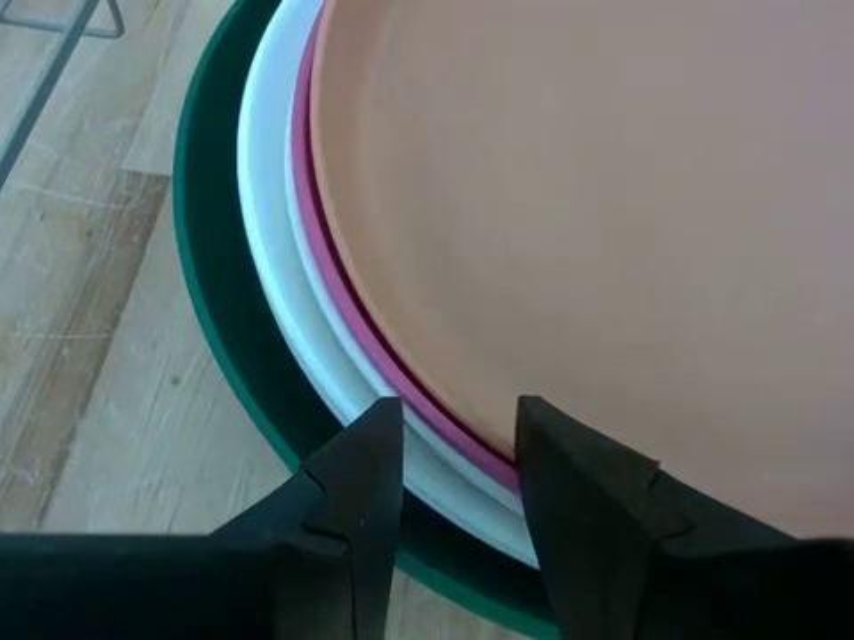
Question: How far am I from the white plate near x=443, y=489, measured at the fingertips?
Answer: 20 mm

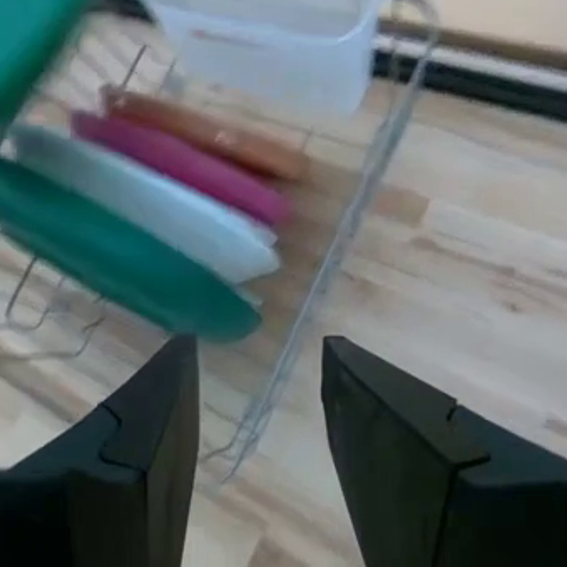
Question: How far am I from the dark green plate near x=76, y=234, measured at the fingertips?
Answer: 221 mm

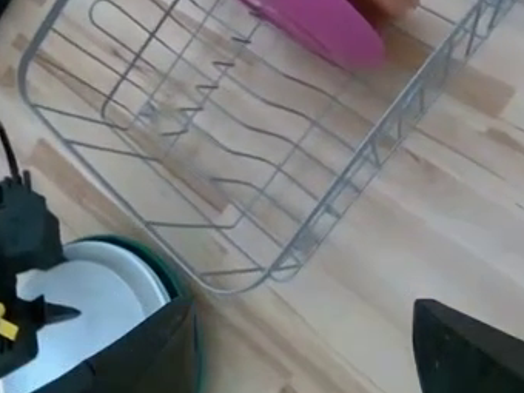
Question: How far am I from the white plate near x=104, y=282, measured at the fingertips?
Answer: 425 mm

